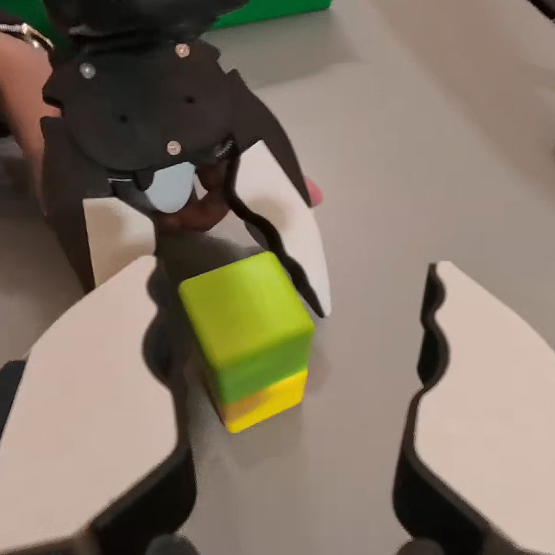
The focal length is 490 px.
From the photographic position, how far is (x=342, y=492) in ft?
0.748

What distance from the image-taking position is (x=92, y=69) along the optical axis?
19.9cm

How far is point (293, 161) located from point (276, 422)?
13.0 cm

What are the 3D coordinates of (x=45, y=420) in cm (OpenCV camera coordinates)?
(-3.7, 2.3, 7.9)

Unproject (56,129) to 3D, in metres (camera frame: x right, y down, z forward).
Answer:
(-0.086, -0.058, 0.197)

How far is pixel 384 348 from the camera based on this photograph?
0.269m

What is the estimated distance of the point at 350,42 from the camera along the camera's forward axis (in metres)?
0.427

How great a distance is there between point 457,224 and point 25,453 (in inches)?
11.72

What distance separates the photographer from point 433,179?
13.42 inches

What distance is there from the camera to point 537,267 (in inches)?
11.84

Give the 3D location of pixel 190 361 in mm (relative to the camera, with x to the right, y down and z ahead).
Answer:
(-46, 45, 263)

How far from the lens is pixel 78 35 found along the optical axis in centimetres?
18.9

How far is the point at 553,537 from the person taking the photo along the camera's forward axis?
0.061 m

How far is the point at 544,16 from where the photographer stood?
0.459m
